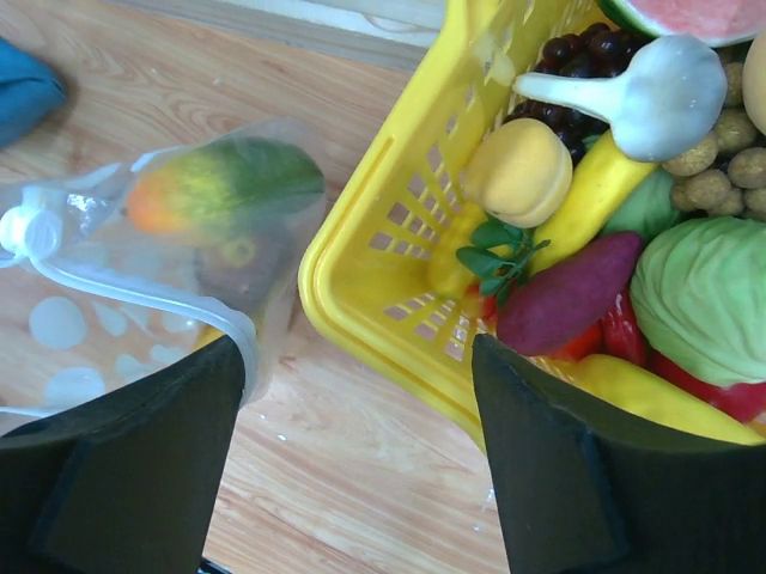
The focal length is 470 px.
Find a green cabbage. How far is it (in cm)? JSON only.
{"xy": [698, 289], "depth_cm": 24.2}
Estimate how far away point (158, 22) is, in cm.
43.8
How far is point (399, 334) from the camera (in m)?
0.184
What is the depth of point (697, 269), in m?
0.244
